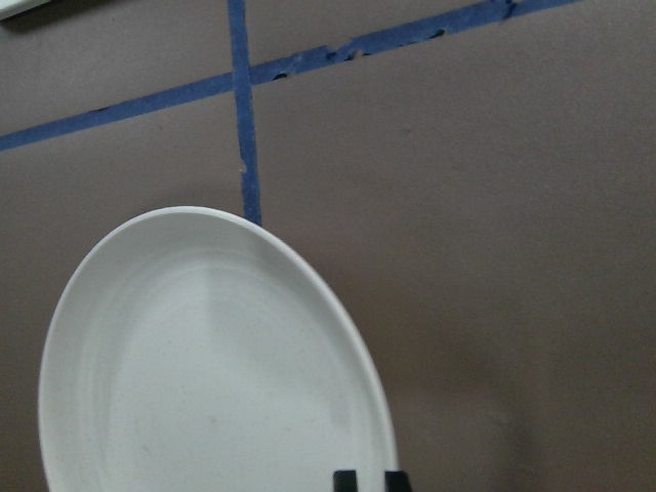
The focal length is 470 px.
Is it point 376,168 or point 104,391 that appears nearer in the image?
point 376,168

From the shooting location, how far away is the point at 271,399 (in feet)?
0.721

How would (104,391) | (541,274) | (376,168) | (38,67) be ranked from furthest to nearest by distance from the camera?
1. (38,67)
2. (104,391)
3. (376,168)
4. (541,274)

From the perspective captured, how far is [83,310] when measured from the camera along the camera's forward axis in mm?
248

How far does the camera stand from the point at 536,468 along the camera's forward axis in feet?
0.610

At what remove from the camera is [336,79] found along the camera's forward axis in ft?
0.717

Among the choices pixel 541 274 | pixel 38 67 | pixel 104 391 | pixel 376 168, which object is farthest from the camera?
pixel 38 67

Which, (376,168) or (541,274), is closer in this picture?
(541,274)

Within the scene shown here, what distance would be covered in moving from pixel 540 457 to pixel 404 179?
0.408 ft

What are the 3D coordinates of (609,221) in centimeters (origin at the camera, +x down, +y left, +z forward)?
(-0.8, -10.5, 17.8)

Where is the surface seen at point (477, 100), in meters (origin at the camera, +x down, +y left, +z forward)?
(-0.059, -0.061, 0.195)

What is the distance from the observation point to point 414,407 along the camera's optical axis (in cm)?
20.4

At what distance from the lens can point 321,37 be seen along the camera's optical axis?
0.222 m

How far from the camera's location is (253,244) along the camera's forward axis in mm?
214

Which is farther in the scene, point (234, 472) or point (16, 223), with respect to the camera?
point (16, 223)

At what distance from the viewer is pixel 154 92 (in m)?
0.260

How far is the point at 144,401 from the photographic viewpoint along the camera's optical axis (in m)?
0.251

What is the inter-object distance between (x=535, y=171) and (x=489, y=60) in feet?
0.162

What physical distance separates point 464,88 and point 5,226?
29.0 centimetres

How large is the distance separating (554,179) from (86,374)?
250 mm

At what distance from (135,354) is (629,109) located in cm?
25.2

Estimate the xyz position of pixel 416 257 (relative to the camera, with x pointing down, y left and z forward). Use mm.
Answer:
(6, -38, 204)

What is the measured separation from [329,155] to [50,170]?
184 millimetres
